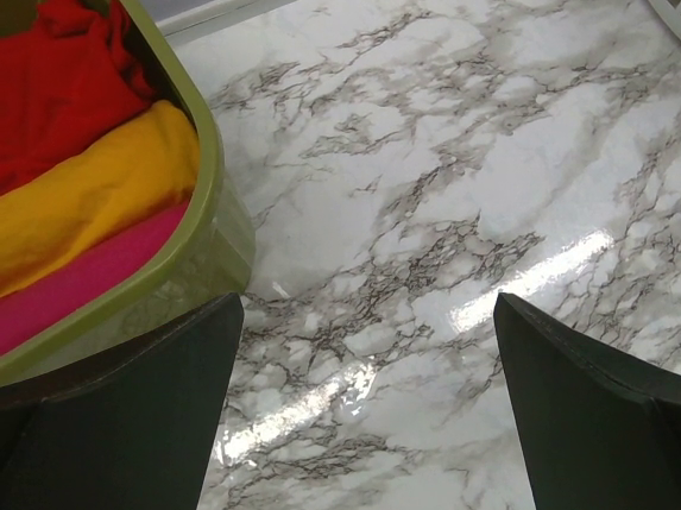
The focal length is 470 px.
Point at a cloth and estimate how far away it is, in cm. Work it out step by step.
Position in the image: (138, 171)
Edge pixels: (65, 160), (110, 236)
Size in the image = sqrt((110 - 65)^2 + (236 - 160)^2) = 88 px
Real size: about 5.9 cm
Depth = focal length * real size / size in the image = 470 * 5.9 / 88 = 31.5 cm
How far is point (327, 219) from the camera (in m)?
0.394
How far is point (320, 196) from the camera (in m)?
0.400
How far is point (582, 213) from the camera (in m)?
0.396
